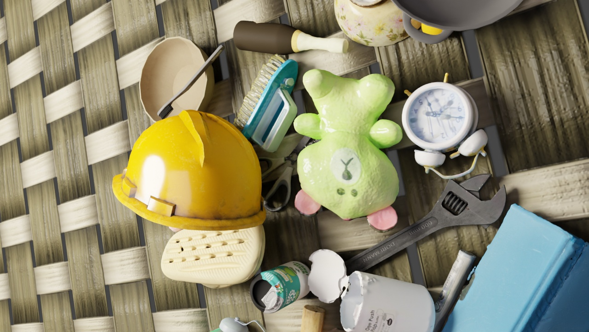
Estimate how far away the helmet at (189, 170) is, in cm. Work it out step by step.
Opposite edges: (112, 179), (261, 179)
True size: about 21.3 cm
Size in pixels = 261 - 112 = 149 px
Focal length: about 420 px
Distance from the camera = focal length * true size / size in pixels = 420 * 21.3 / 149 = 60.0 cm
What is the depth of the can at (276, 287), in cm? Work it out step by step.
Opposite edges: (252, 300), (310, 269)
True size: about 9.3 cm
Size in pixels = sqrt((310 - 252)^2 + (300 - 269)^2) = 66 px
Distance from the camera = focal length * true size / size in pixels = 420 * 9.3 / 66 = 59.2 cm
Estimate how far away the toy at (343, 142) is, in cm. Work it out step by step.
Opposite edges: (376, 73), (376, 230)
True size: about 20.8 cm
Size in pixels = 230 - 73 = 157 px
Distance from the camera = focal length * true size / size in pixels = 420 * 20.8 / 157 = 55.6 cm
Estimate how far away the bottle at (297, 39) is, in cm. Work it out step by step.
Opposite edges: (233, 34), (348, 45)
True size: about 17.3 cm
Size in pixels = sqrt((348 - 233)^2 + (45 - 34)^2) = 116 px
Distance from the camera = focal length * true size / size in pixels = 420 * 17.3 / 116 = 62.6 cm
